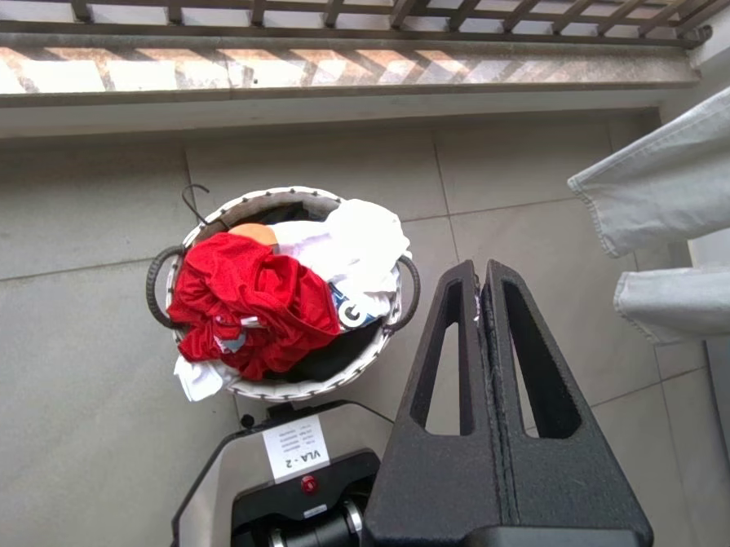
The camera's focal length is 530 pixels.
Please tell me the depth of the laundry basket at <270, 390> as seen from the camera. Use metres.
Looks like 0.920 m.
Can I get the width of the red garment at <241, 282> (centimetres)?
Looks like 25.3 cm.
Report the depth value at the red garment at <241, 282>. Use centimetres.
77.7 cm or so.
